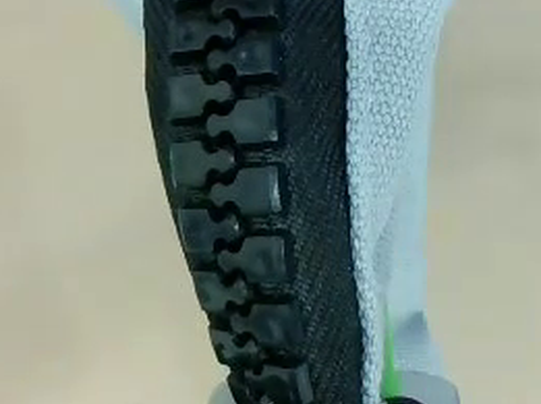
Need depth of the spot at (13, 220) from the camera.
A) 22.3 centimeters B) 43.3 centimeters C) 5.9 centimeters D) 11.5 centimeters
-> B
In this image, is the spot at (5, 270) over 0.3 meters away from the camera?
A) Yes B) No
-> A
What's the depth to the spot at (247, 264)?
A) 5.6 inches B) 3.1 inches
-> B
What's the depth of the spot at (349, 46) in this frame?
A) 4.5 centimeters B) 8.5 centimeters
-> B
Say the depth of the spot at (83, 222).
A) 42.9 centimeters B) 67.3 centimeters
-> A
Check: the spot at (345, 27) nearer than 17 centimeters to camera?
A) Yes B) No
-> A
